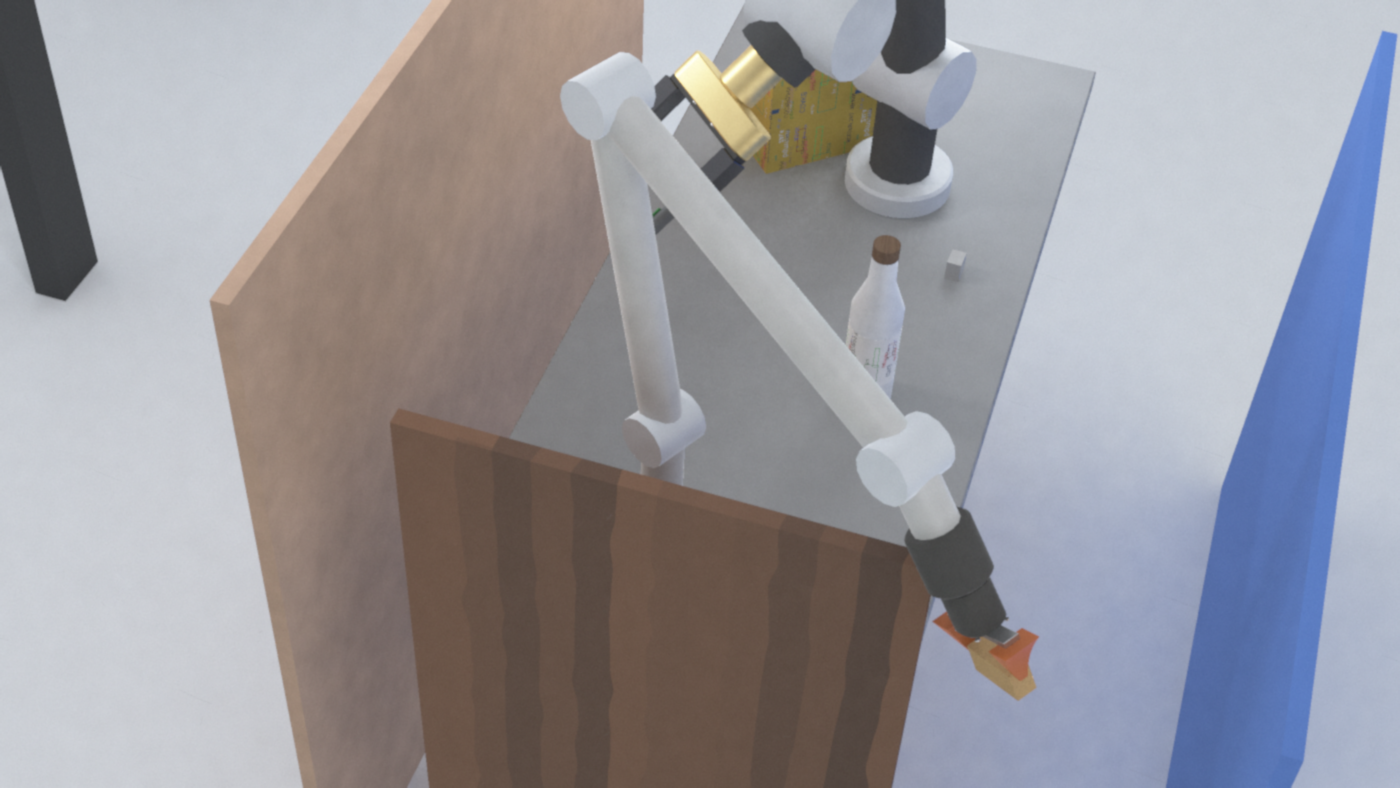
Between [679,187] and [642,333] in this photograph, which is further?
[642,333]

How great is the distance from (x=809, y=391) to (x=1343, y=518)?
130.5 centimetres

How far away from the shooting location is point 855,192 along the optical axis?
2.504 m

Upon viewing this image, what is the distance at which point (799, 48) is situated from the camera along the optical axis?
1.947 metres

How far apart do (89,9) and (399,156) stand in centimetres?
216.7

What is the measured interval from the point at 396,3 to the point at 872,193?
1.881 meters

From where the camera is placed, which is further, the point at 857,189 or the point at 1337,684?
the point at 1337,684

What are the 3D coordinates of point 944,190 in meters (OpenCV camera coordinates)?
(0.312, -0.259, 2.494)

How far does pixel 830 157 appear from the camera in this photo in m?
2.576

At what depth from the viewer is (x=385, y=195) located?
2109mm

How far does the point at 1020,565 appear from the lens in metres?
3.085

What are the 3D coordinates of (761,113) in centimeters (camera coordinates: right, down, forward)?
(7.9, -35.9, 250.5)

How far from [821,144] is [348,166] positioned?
2.521ft

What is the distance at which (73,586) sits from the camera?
298.1 centimetres

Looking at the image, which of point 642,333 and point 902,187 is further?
point 902,187

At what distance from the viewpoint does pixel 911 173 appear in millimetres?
2478

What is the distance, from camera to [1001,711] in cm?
289.1
